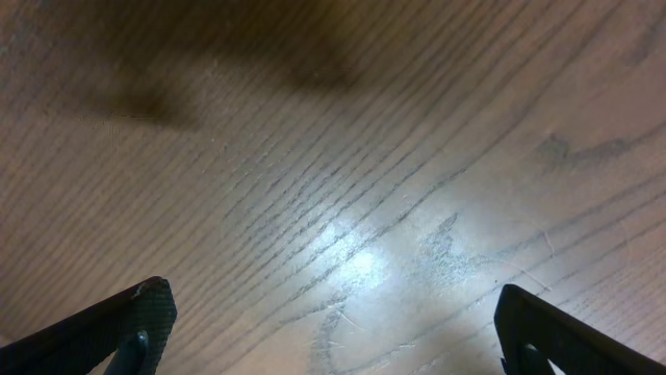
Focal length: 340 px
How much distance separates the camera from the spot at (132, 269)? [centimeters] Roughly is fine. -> 16 cm.
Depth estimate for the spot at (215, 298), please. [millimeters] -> 173 mm.
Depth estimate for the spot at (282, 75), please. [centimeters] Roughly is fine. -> 14 cm.
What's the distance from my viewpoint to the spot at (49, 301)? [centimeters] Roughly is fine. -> 17 cm.
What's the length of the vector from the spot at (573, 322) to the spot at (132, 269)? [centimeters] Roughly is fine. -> 18 cm.
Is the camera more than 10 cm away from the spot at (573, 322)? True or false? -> False.
